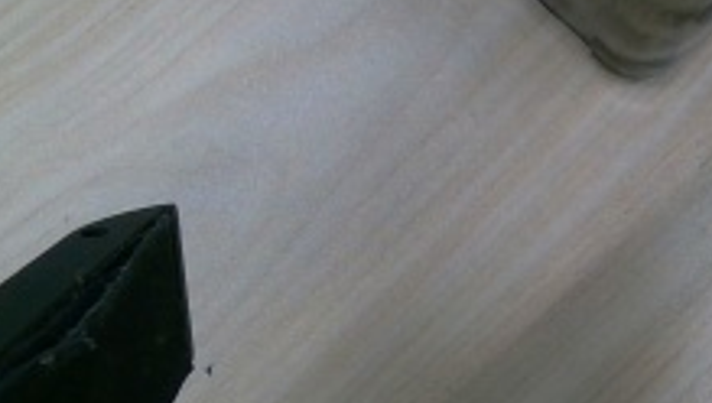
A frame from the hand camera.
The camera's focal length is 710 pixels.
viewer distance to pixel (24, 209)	153mm
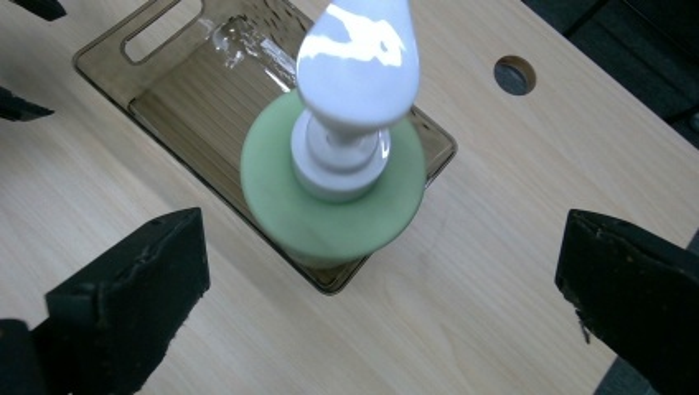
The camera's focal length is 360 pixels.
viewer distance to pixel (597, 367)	331mm
